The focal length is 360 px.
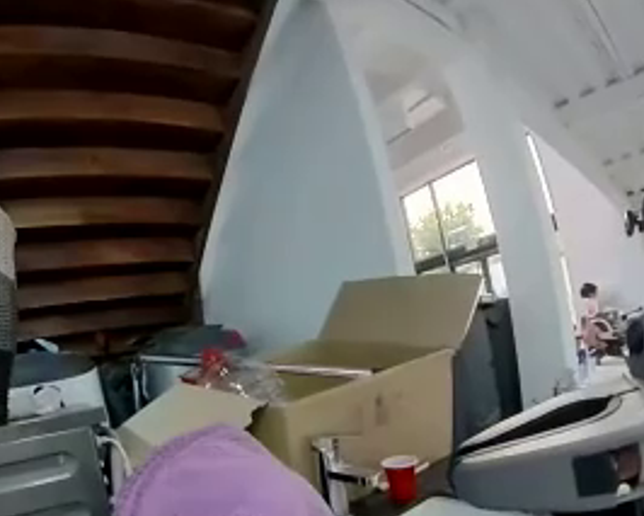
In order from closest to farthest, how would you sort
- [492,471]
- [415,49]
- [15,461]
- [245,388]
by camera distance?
[492,471] → [15,461] → [245,388] → [415,49]

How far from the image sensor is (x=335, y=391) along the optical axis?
676 millimetres

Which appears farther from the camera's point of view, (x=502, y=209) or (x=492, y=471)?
(x=502, y=209)

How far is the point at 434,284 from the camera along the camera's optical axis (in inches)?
44.28

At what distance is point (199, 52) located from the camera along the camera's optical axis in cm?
166.0

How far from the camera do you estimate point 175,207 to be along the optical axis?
6.745 ft

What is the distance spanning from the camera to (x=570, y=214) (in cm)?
443.5

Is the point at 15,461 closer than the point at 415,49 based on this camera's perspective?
Yes

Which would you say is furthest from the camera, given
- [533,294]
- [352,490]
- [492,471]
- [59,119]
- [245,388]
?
[533,294]

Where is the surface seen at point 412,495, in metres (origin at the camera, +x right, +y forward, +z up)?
(0.201, 0.631, -0.467)

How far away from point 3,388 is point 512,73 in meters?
3.17

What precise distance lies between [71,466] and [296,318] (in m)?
1.26

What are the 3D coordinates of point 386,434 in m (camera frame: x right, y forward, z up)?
(0.149, 0.728, -0.375)

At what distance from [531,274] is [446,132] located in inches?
100.23

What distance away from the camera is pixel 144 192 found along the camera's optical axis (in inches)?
75.65

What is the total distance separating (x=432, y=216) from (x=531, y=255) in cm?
294.2

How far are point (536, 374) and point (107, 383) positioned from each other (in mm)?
2352

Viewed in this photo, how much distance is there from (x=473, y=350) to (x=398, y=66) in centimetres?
209.8

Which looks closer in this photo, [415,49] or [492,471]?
[492,471]

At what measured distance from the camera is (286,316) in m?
1.75

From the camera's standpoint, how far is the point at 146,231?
2030 millimetres

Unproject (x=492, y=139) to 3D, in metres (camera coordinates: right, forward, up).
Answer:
(0.862, 1.892, 0.635)

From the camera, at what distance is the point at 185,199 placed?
210.1 centimetres
